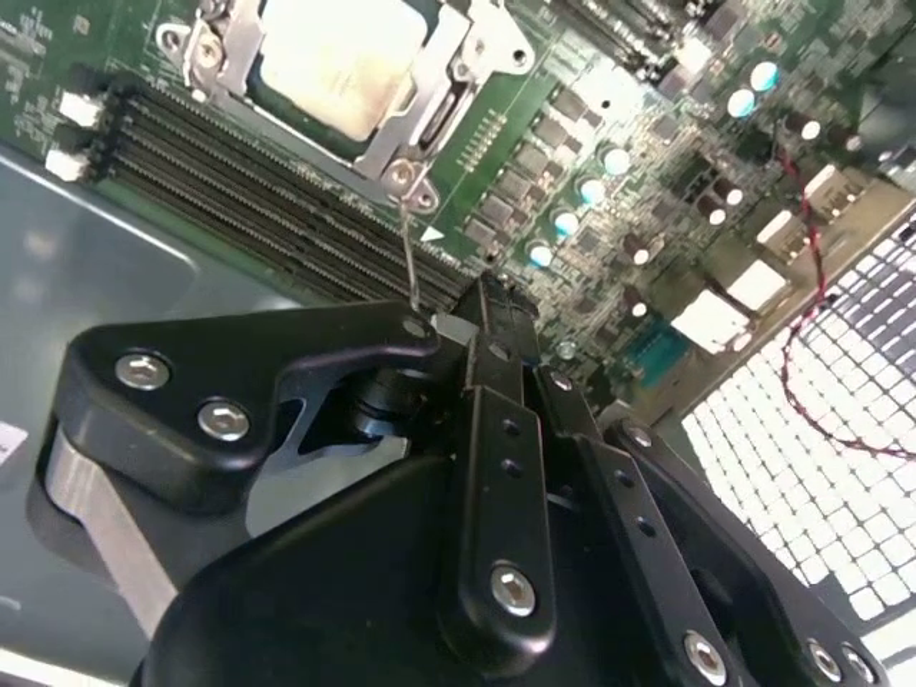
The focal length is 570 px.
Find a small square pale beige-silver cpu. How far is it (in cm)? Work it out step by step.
Position in the image: (337, 65)
Opposite edges: (258, 71), (411, 71)
Size in pixels = 411 − 258 = 153 px
Real size ≈ 4.7 cm
Distance from the camera = focal length × real size / size in pixels = 570 × 4.7 / 153 = 17.5 cm
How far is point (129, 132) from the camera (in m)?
0.188
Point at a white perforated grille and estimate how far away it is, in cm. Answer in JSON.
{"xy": [816, 415], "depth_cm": 16.1}
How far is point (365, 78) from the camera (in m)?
0.175
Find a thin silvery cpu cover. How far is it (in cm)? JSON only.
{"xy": [288, 129], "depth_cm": 18.7}
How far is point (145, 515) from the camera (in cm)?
6.4
